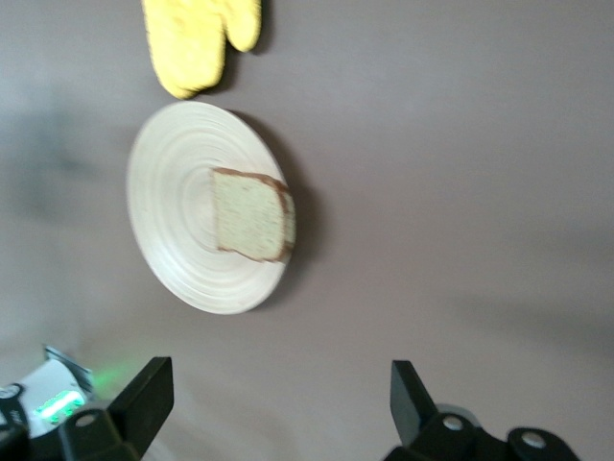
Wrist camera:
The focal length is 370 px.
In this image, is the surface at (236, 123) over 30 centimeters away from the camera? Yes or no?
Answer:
yes
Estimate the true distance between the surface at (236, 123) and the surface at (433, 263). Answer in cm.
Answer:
Roughly 28.7 centimeters.
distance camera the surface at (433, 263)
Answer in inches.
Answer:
I'd say 16.5 inches.
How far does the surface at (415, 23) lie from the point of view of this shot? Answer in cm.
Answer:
37.1 centimeters.
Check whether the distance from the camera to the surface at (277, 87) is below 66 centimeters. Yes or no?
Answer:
yes
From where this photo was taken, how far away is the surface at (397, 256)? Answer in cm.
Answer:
Approximately 43.8 centimeters.
